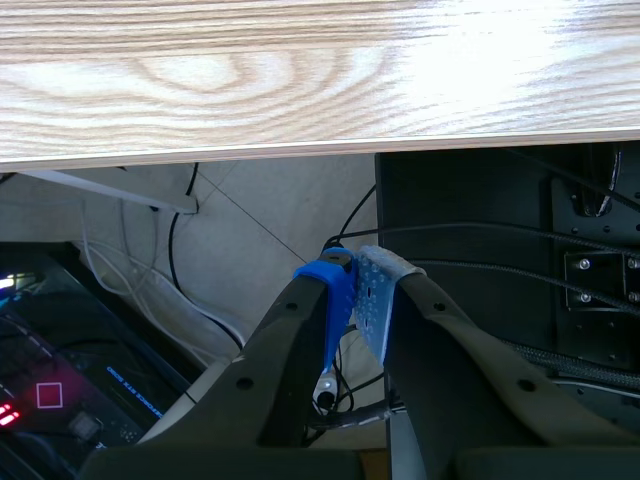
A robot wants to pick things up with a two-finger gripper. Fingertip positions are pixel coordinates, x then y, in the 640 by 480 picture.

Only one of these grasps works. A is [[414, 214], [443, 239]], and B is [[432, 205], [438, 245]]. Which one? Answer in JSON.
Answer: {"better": "B", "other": "slips"}

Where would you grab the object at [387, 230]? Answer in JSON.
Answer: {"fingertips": [[413, 212], [415, 241]]}

